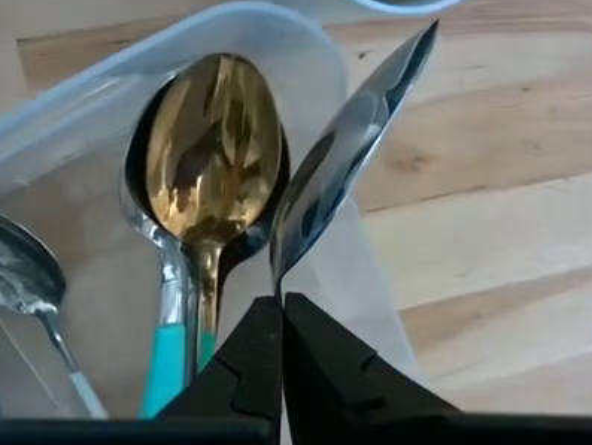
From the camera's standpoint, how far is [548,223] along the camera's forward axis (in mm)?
229

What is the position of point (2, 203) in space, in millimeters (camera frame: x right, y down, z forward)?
(-106, -7, 162)

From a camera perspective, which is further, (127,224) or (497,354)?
(497,354)

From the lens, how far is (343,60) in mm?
185

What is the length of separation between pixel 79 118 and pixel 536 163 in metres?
0.187

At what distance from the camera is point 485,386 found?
0.789 feet

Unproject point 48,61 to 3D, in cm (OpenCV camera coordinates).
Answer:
(-8.5, -5.6, 15.7)

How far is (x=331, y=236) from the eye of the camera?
7.93 inches

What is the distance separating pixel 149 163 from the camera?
0.411ft

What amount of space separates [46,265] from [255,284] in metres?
0.081

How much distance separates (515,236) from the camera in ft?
0.741

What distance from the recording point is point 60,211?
0.169m

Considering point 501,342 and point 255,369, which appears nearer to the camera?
point 255,369

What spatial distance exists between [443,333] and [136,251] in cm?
14.1

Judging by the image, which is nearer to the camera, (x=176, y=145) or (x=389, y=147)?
(x=176, y=145)

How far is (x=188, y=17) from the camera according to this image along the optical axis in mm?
166

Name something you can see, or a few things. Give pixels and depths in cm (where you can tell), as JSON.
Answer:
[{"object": "silver spoon", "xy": [348, 159], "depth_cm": 10.8}, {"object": "teal handle", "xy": [166, 372]}]

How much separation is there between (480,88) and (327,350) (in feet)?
0.532
